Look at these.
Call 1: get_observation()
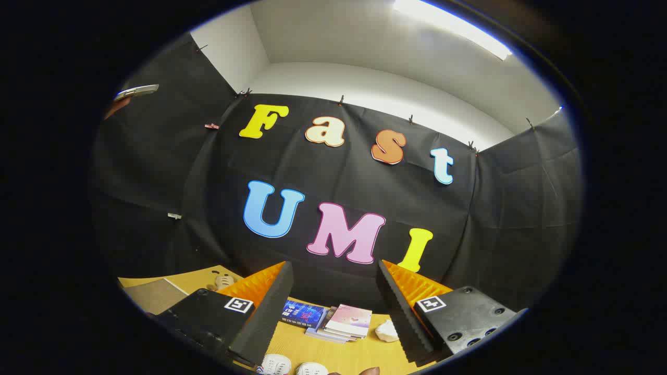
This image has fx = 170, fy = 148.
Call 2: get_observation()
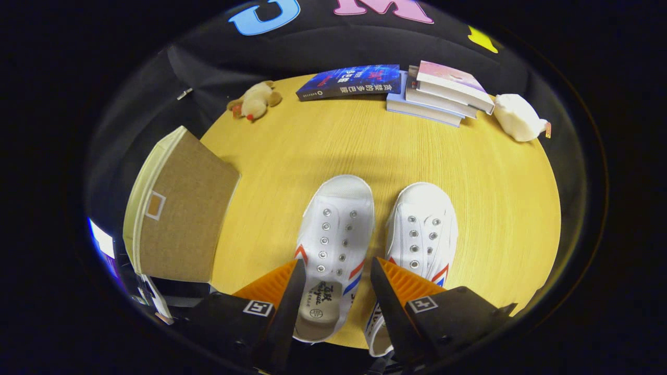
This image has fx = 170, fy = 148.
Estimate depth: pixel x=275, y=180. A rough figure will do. Roughly 29 centimeters.
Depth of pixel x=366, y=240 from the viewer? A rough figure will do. Roughly 17 centimeters.
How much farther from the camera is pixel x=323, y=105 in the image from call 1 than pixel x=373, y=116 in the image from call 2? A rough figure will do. 73 centimeters.
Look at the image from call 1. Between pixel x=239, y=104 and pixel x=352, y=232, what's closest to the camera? Pixel x=352, y=232.
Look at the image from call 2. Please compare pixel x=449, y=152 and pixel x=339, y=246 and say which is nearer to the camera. Pixel x=339, y=246.
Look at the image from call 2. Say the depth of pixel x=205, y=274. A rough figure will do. Roughly 21 centimeters.
